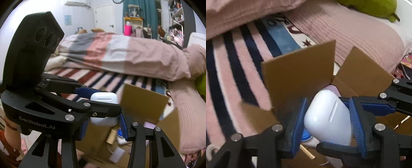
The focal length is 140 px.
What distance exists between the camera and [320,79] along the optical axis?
0.239 metres

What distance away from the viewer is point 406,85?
11.7cm

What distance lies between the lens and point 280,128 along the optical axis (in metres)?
0.083

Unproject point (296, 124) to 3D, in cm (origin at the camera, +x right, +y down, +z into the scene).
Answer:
(-0.8, 2.6, 8.8)

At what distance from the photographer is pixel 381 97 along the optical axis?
0.114m

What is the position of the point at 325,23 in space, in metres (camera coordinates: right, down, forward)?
(0.053, -0.202, 0.446)

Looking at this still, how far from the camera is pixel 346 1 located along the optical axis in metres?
0.536

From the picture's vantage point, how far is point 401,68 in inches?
18.25

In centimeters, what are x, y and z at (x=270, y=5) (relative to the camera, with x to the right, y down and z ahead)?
(-13.0, -24.2, 39.4)

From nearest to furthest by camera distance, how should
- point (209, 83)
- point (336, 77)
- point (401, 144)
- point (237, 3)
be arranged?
point (401, 144)
point (336, 77)
point (209, 83)
point (237, 3)

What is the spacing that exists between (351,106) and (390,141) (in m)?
0.044

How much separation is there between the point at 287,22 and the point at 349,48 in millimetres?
269

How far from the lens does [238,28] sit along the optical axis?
0.430m

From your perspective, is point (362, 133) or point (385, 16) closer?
point (362, 133)

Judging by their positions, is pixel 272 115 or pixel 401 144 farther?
pixel 272 115

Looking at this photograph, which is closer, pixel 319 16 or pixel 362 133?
pixel 362 133

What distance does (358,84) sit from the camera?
23.3cm

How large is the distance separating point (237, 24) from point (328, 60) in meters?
0.317

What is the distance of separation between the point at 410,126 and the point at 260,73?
1.106ft

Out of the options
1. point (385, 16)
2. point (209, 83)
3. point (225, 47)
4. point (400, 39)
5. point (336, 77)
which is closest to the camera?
point (336, 77)

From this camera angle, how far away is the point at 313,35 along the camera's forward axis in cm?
46.7

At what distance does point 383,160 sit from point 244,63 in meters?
0.377

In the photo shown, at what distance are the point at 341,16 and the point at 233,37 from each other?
397 millimetres
